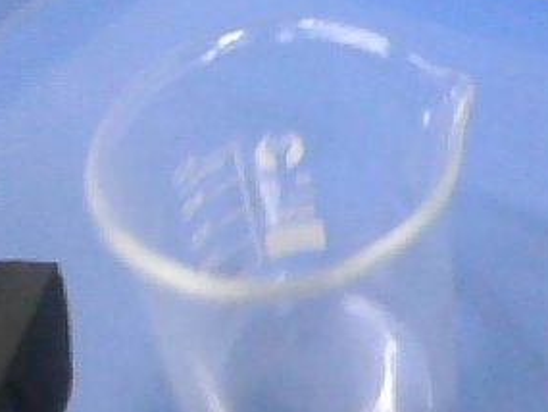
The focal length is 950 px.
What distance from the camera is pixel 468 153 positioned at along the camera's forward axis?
20.9cm

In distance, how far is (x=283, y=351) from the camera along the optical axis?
0.161m

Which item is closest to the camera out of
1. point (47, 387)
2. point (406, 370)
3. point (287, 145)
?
point (47, 387)

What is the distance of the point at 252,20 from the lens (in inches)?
9.75

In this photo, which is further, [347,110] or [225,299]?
[347,110]

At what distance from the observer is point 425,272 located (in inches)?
7.45

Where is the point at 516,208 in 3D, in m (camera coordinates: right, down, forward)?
(0.051, 0.001, 0.198)

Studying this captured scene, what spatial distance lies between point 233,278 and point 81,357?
1.28 inches

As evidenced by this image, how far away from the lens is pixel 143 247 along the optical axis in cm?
15.3

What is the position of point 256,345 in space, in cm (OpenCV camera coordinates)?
(-0.3, 2.1, 15.2)

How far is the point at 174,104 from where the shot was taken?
21.2 centimetres

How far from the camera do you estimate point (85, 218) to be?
0.694 ft

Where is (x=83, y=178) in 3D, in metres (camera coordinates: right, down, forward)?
(-0.043, -0.007, 0.219)

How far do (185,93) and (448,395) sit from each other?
90mm

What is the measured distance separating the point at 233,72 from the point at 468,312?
0.265ft

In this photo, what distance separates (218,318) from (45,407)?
0.039 m

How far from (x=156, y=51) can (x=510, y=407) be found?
0.128m

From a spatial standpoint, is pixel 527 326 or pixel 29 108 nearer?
pixel 527 326

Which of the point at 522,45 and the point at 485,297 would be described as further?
the point at 522,45

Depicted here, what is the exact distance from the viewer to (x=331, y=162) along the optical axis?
21.0 cm

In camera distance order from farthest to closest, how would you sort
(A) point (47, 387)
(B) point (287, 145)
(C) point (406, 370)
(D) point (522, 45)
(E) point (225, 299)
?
(D) point (522, 45)
(B) point (287, 145)
(C) point (406, 370)
(E) point (225, 299)
(A) point (47, 387)

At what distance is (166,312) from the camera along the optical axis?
192mm

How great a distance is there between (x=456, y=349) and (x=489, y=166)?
0.046 m
